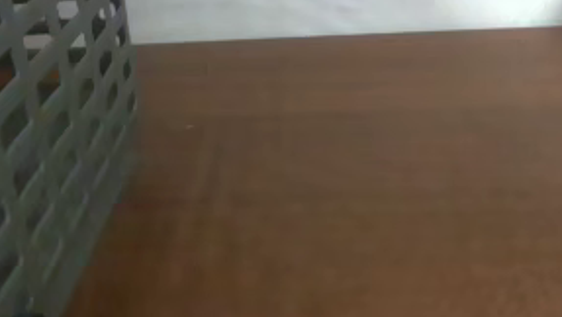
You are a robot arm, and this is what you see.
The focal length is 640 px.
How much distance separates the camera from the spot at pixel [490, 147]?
16.9in
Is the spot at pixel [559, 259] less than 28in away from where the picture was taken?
yes
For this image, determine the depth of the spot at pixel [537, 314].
12.0in
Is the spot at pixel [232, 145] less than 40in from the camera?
yes
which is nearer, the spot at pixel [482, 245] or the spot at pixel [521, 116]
the spot at pixel [482, 245]
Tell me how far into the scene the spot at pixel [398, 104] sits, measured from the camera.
19.6in
